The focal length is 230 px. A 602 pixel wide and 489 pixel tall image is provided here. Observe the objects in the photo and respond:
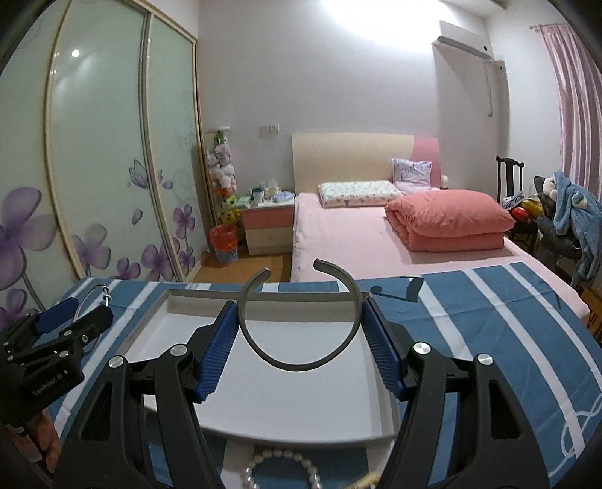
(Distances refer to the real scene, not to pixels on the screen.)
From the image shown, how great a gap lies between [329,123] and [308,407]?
2166mm

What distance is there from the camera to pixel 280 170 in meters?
2.11

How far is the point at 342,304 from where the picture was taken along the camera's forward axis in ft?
1.03

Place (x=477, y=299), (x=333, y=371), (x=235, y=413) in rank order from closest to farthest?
(x=235, y=413)
(x=333, y=371)
(x=477, y=299)

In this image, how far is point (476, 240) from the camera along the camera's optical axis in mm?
972

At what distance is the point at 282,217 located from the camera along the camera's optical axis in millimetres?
1932

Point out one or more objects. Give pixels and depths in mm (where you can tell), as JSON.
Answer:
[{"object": "flowered wardrobe", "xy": [94, 169]}, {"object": "dark grey open cuff bracelet", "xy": [297, 367]}, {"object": "pink bed", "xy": [358, 241], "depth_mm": 1221}, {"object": "pearl bracelet", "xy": [282, 468]}]

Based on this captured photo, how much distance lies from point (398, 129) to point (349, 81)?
665 millimetres

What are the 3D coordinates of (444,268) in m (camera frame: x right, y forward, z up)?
(0.664, 0.922, -0.114)

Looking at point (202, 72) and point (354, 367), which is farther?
point (202, 72)

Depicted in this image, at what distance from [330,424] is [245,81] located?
7.828ft

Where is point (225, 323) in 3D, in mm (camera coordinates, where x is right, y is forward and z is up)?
(-33, 95, -35)

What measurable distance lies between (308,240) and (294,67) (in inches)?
66.07

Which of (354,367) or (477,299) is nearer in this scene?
(354,367)

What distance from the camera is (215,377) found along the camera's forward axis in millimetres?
73

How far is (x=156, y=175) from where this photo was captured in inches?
50.80

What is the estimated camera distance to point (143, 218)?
122.1cm

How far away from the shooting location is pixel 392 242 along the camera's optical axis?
1.18 m
